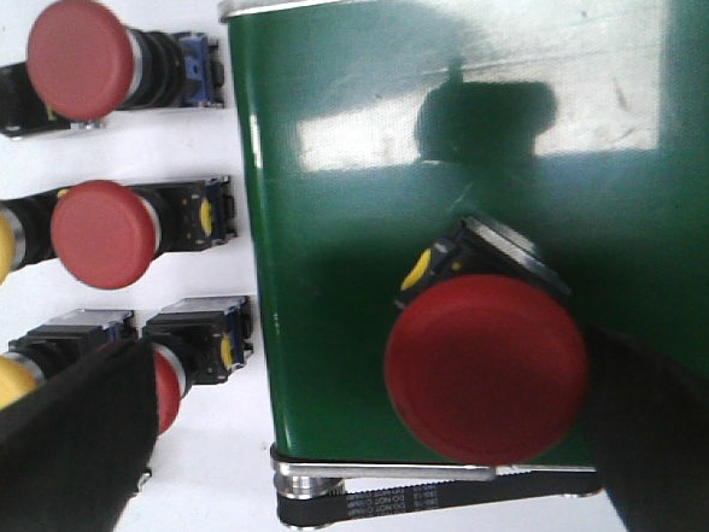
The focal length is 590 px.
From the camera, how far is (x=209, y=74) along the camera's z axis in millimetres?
242

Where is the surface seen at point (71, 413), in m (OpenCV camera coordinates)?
(-0.035, 0.018, 0.076)

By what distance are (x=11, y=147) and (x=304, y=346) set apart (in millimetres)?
192

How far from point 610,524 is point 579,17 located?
215 millimetres

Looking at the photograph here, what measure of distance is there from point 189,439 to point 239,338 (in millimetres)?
74

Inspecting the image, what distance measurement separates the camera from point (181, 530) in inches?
12.51

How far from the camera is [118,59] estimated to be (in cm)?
18.9

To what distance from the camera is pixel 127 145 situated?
27.4 cm

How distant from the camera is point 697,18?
0.153 metres

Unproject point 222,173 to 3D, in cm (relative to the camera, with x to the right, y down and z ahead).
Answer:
(-6.0, -4.2, 26.7)

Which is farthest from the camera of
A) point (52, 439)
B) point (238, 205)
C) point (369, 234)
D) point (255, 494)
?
point (255, 494)

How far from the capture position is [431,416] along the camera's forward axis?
0.113 meters

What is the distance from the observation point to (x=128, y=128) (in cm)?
27.3

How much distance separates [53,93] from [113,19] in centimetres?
3.2

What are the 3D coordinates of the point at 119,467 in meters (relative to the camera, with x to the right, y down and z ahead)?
(-0.034, 0.029, 0.088)

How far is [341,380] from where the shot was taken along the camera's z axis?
0.658 ft

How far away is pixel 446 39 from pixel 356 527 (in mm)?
231

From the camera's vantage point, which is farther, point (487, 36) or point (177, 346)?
point (177, 346)

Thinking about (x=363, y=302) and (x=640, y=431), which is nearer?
(x=640, y=431)

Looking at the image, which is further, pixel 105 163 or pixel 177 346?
pixel 105 163

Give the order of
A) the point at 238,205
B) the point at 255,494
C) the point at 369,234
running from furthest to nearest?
the point at 255,494 → the point at 238,205 → the point at 369,234

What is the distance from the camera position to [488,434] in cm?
11.1

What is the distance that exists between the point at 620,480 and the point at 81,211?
0.181 m
